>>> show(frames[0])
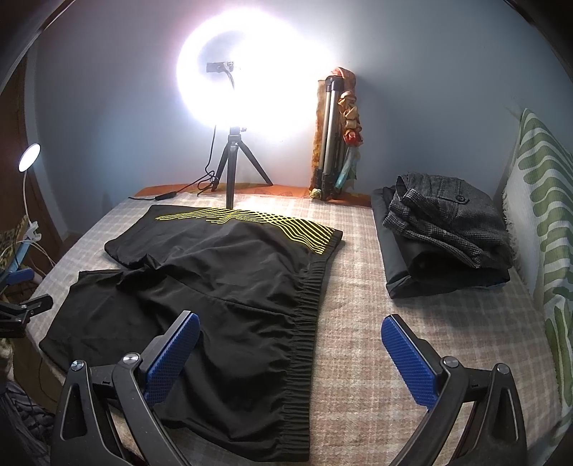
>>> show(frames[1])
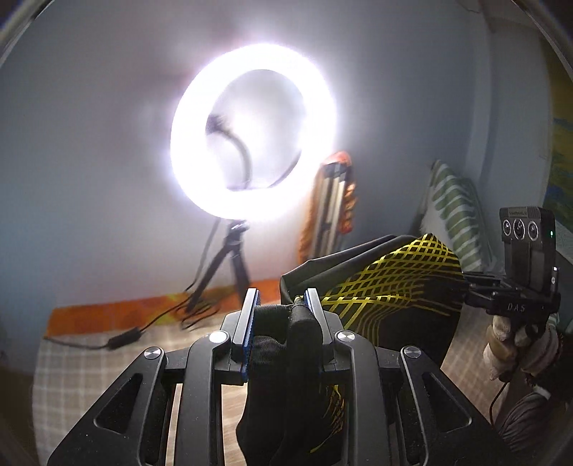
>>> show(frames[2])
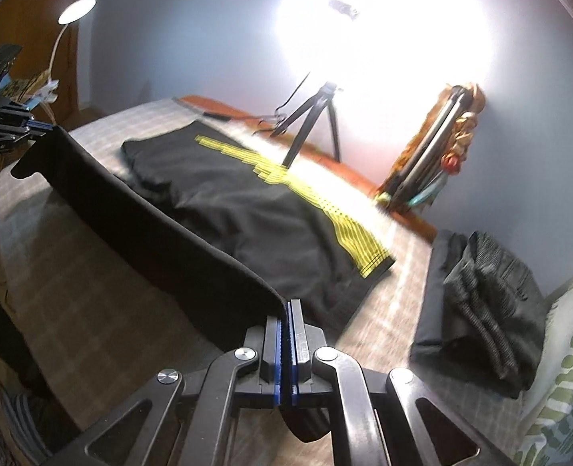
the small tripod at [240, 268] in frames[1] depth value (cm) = 35.4
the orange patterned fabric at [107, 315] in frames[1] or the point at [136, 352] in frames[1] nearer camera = point at [136, 352] in frames[1]
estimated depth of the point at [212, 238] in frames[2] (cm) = 27.6
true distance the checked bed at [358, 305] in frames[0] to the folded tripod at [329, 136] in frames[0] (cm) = 35.3
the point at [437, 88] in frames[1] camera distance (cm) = 54.5
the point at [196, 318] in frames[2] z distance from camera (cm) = 21.2
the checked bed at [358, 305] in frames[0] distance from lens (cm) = 28.5
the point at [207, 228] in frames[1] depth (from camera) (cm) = 40.5
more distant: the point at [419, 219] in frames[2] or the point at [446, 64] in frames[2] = point at [419, 219] in frames[2]
